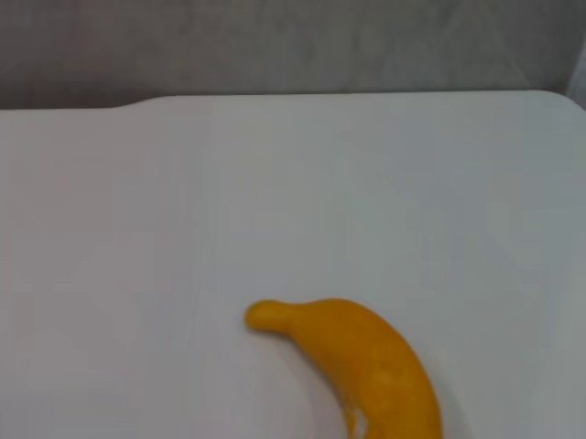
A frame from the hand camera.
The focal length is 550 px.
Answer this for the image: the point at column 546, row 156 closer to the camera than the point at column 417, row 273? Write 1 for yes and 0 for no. 0
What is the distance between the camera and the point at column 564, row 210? 399 mm
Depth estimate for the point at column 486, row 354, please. 292 mm
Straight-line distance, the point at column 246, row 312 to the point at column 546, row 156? 298 mm
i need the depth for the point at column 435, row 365 284 mm
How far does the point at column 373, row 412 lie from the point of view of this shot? 228 mm
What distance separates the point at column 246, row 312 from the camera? 296 mm
